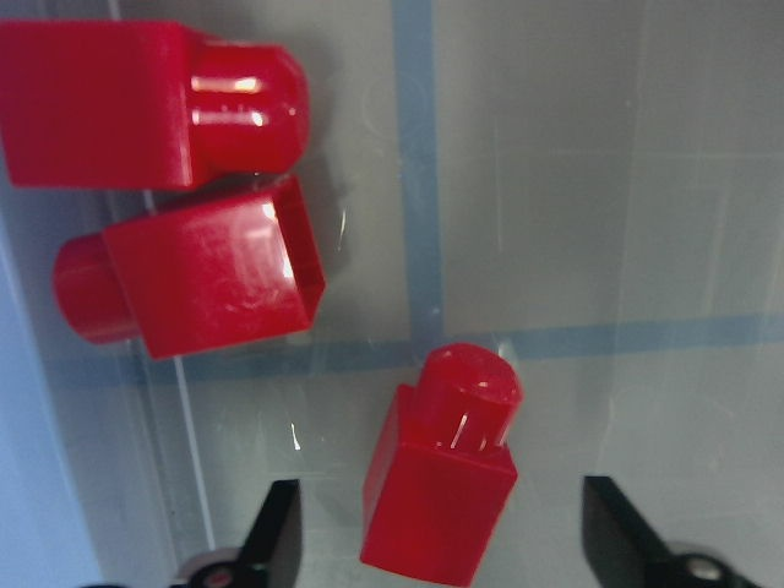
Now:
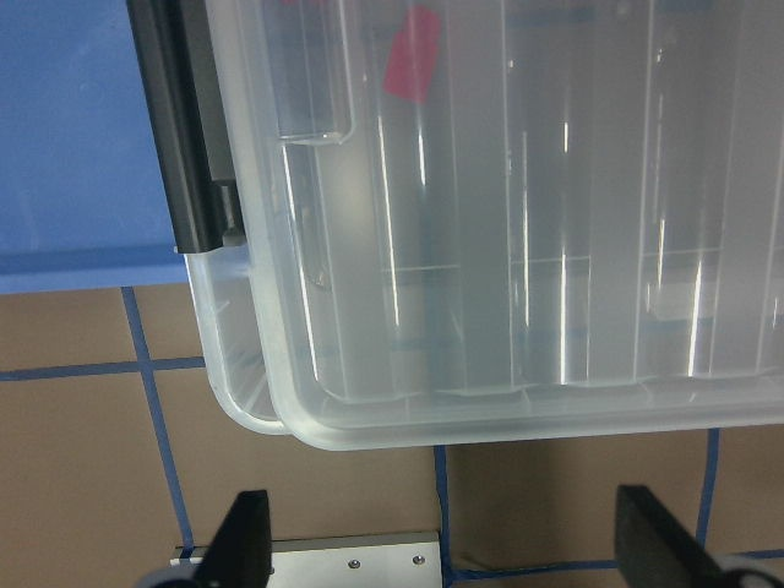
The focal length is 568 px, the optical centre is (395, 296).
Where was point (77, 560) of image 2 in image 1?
out of view
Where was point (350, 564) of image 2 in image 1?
out of view
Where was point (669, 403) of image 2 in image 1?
out of view
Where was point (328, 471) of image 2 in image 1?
out of view
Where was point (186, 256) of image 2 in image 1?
out of view
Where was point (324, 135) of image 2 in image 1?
out of view
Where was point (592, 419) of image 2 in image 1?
out of view
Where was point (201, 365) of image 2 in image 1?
out of view
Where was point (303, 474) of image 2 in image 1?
out of view
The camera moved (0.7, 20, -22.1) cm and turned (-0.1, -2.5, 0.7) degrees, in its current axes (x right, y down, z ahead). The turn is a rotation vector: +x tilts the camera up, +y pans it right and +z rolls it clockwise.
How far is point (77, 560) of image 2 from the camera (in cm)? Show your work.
Same point in image 1: out of view, so can't triangulate
Depth by eye: about 53.6 cm
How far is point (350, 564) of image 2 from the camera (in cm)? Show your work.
Same point in image 1: out of view, so can't triangulate
Depth by eye: about 53.1 cm
